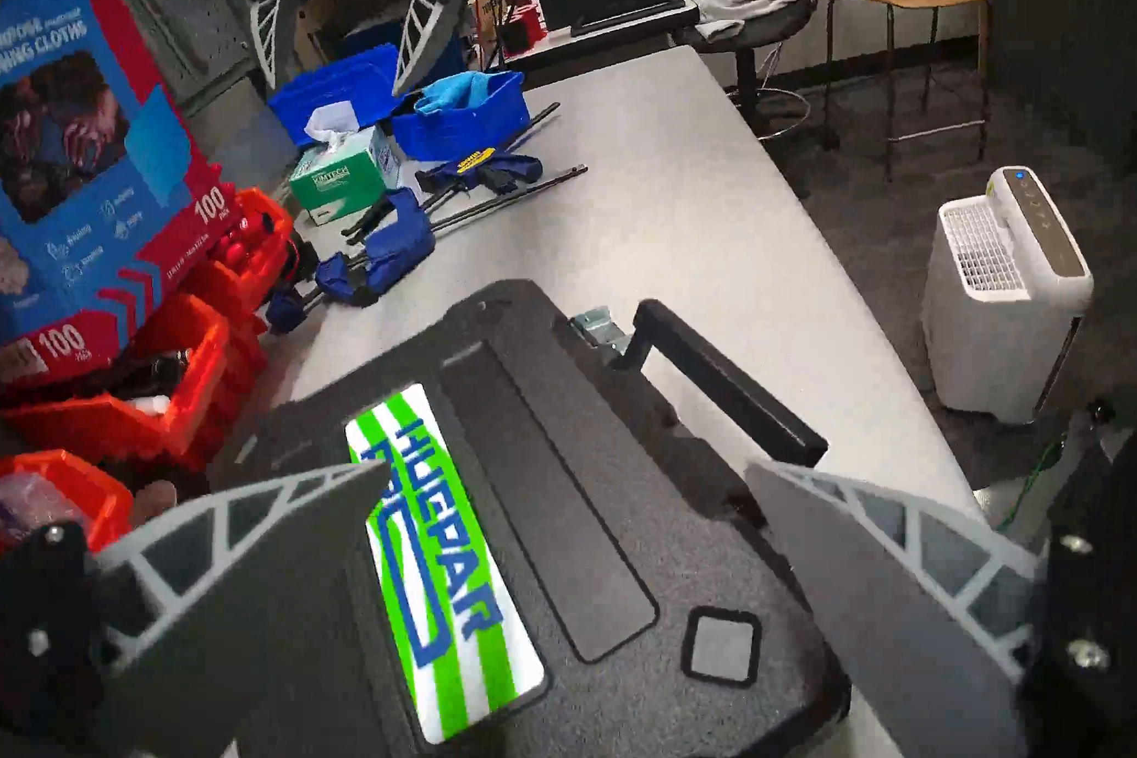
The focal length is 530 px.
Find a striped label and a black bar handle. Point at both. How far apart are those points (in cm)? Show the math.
Striped label: pixel (466, 653), depth ≈ 16.5 cm
Black bar handle: pixel (789, 441), depth ≈ 20.1 cm
Offset across the image ≈ 13.3 cm
Depth offset = 20.1 - 16.5 = 3.6 cm
Straight-line distance = sqrt(offset across the image^2 + depth offset^2) = sqrt(13.3^2 + 3.6^2) = 13.8 cm
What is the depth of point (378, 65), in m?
0.718
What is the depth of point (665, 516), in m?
0.181
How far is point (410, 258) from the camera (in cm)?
56.3
